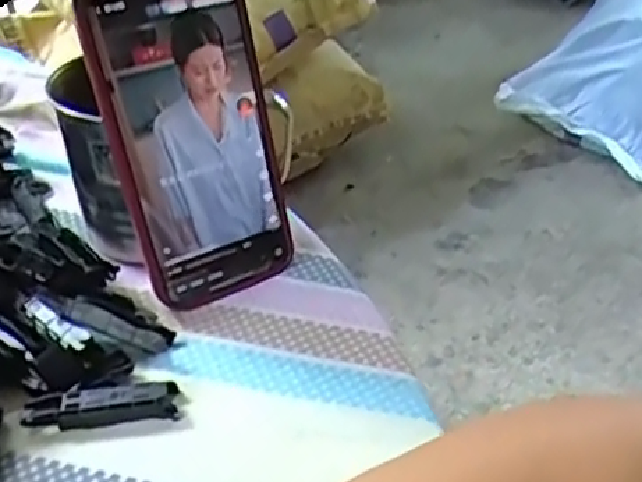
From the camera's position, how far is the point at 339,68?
188.2 centimetres

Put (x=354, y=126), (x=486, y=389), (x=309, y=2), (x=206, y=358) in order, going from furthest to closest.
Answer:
(x=354, y=126), (x=309, y=2), (x=486, y=389), (x=206, y=358)

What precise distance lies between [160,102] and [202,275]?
88 millimetres

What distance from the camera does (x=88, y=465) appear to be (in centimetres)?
34.4

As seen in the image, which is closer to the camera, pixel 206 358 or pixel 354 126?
pixel 206 358

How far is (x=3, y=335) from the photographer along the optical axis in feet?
1.269

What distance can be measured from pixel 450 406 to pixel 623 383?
1.073 ft

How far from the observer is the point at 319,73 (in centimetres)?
188.1

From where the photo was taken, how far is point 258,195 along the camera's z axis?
424 millimetres

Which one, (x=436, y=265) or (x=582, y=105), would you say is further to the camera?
(x=582, y=105)

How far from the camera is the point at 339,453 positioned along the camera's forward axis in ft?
1.120

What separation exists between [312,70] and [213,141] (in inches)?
59.45

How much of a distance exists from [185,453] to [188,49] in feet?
0.597

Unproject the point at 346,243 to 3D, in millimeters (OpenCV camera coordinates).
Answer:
(60, 6, 1933)

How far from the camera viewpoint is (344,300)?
0.421 metres

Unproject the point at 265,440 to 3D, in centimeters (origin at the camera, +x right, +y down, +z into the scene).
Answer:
(-2.4, 8.6, 34.8)

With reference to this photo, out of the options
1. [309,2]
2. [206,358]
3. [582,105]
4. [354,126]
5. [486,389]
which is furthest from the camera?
[582,105]

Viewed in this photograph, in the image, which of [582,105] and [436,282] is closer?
[436,282]

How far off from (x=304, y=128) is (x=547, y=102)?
657mm

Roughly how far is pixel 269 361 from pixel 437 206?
1619mm

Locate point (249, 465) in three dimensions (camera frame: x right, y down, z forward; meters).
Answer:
(-0.029, 0.093, 0.338)

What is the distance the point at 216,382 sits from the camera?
14.81 inches

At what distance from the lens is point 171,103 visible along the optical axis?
1.283 ft
